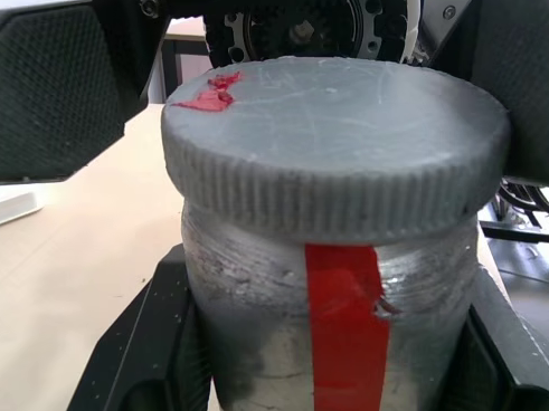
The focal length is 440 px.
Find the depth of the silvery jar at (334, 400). 0.061 metres
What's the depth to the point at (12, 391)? 0.255 metres
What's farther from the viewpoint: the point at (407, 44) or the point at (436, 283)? The point at (407, 44)
